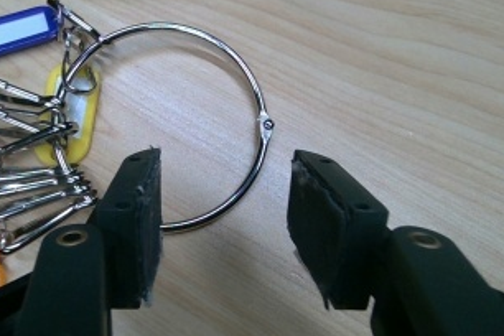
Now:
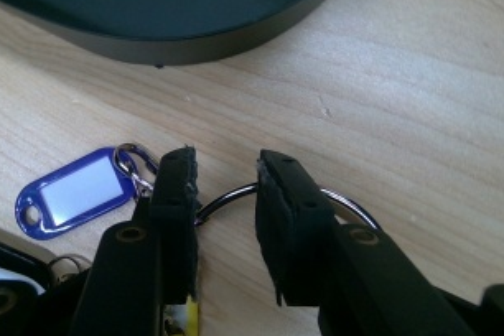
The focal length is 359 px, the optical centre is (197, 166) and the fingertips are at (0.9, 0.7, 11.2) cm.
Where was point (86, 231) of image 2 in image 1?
[8, 63]
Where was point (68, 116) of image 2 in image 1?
out of view
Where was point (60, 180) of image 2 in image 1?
out of view
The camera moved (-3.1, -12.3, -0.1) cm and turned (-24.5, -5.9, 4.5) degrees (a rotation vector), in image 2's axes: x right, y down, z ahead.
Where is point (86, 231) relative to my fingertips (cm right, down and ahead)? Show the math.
Match in image 1: (8, 63)
Lens distortion: small
With the camera's turn undone = (8, 63) rotated by (24.5, 5.9, -4.5) degrees = (-1, -109)
Parallax in y = -109 - 231 = -340 px
Pixels from centre = -109 - 166 = -275 px
Depth = (focal length * move down - pixels from centre * move ahead) / parallax = (359 * (-12.3) - (-275) * (-0.1)) / (-340) = (-4415.7 - 27.5) / (-340) = -4443.2 / (-340) = 13.1 cm
Right of the camera = (x - centre x) * depth / focal length = (86 - 197) * 13.1 / 359 = -4.1 cm
Down from the camera = (y - centre y) * depth / focal length = (231 - 166) * 13.1 / 359 = 2.4 cm
Offset = (right, down, depth) - fingertips = (-4.1, 2.4, 13.1) - (0.9, 0.7, 11.2) = (-5.0, 1.7, 1.9) cm
Between the fingers? no
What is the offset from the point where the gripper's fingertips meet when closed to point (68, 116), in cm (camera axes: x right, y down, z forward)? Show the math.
Match in image 1: out of view, so can't triangulate
Depth ~ 12.8 cm
Right of the camera = (x - centre x) * depth / focal length = (68 - 197) * 12.8 / 359 = -4.6 cm
Down from the camera = (y - centre y) * depth / focal length = (116 - 166) * 12.8 / 359 = -1.8 cm
Offset = (right, down, depth) - fingertips = (-4.6, -1.8, 12.8) - (0.9, 0.7, 11.2) = (-5.5, -2.5, 1.6) cm
Between the fingers? no
